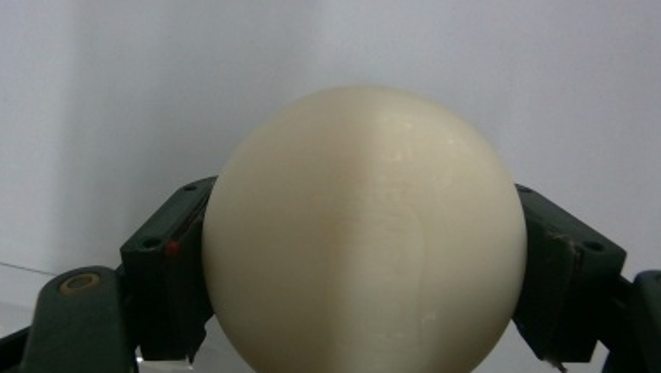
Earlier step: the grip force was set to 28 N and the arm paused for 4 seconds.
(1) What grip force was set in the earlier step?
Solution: 28 N
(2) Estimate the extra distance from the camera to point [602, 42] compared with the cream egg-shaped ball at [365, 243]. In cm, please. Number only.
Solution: 5.0
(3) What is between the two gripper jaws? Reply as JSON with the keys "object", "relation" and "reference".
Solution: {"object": "cream-coloured ball", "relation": "between", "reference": "the two dark gripper jaws"}
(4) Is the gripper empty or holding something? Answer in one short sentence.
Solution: The gripper is holding something.
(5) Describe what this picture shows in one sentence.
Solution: A smooth, cream-coloured round object sits between the two dark jaws of a gripper, in front of a plain pale background.
